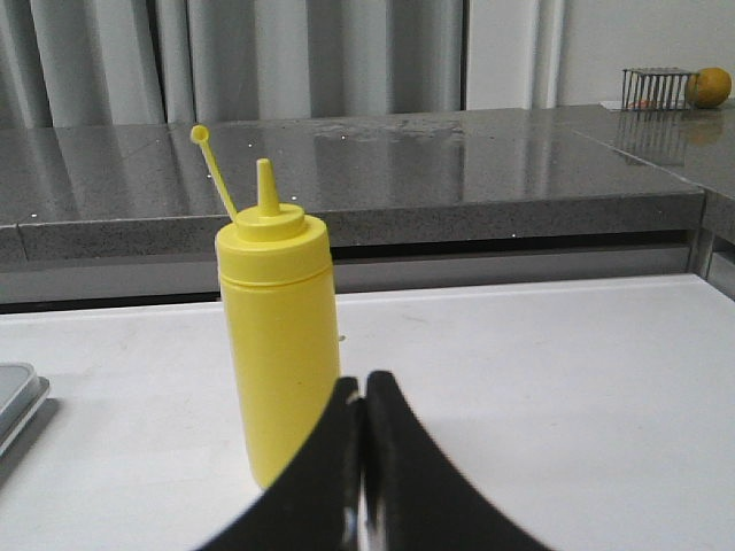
How much farther away does point (510, 101) sit than point (724, 277)?
1: 28.7 cm 2: 125.6 cm 3: 60.1 cm

3

how far point (362, 239) from point (339, 465)
1: 108.2 cm 2: 49.7 cm

2

So how far away from us is point (392, 309) in this picture?
1: 429.8 cm 2: 111.6 cm 3: 219.0 cm 4: 56.9 cm

4

how far is point (510, 101) from point (392, 309) in real life
1: 53.7 cm 2: 76.5 cm

2

quick check: point (362, 239) or point (339, 465) closer to cam?
1: point (362, 239) 2: point (339, 465)

2

